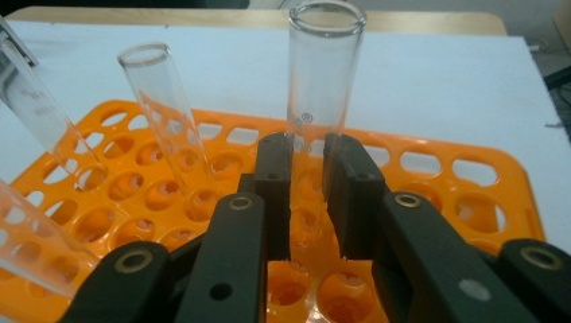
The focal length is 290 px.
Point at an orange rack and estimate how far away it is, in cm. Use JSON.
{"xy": [470, 191], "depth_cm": 12.1}
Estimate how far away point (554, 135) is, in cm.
19.4
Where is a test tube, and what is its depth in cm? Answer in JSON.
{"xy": [24, 94], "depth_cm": 11.8}
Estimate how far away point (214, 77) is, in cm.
28.9
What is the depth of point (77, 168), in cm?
14.5
